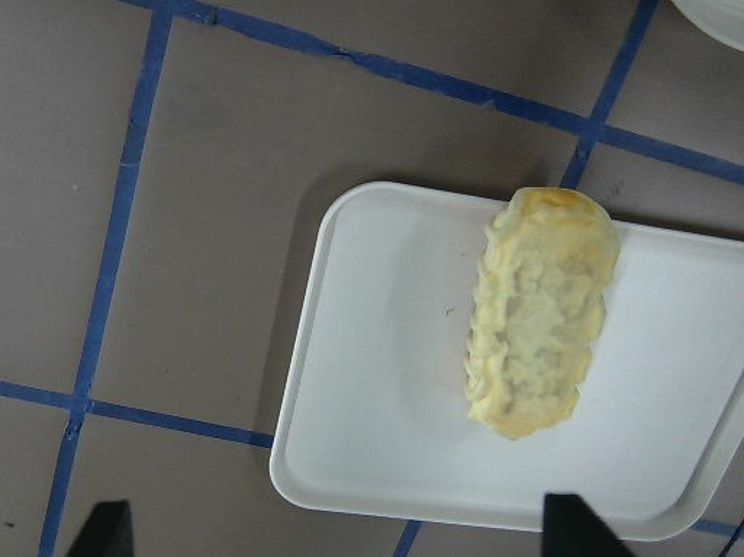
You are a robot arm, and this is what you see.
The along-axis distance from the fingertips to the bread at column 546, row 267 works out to 0.185 m.
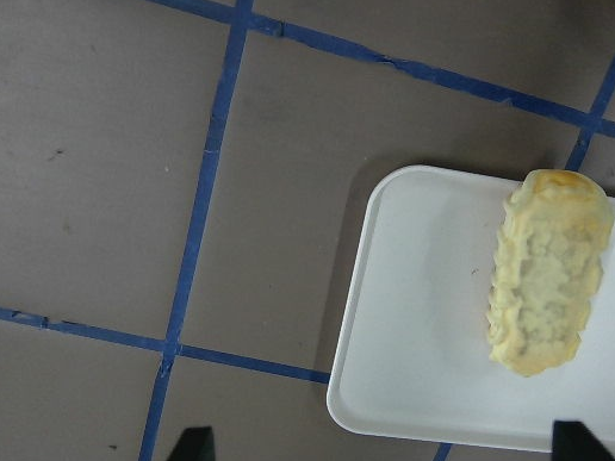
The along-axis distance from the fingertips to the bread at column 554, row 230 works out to 0.185 m.
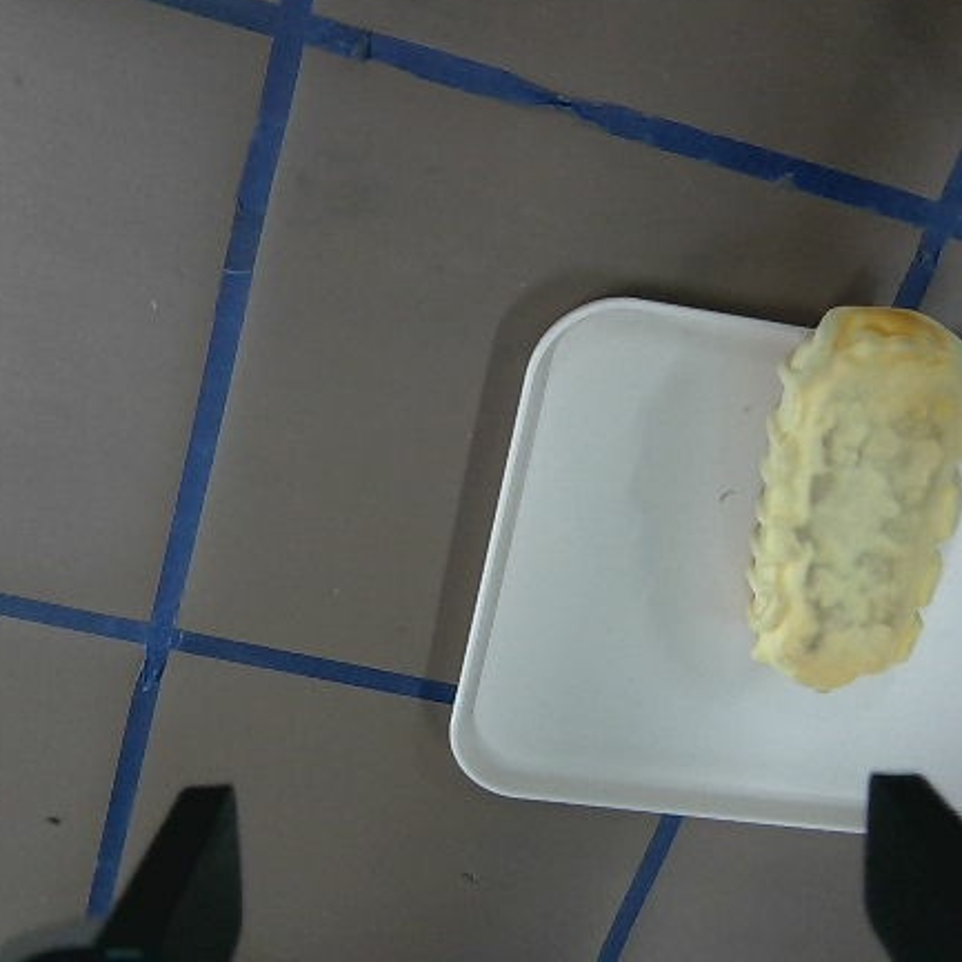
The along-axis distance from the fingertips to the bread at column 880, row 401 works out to 0.184 m.
